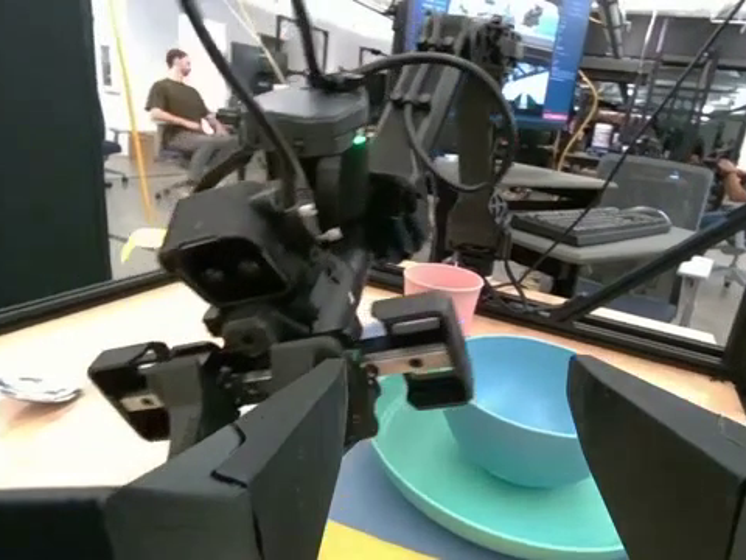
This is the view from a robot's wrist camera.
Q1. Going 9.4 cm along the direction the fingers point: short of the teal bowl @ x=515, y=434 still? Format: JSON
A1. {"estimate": true}

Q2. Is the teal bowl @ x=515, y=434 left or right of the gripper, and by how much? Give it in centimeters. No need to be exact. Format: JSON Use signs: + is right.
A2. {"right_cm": 6}

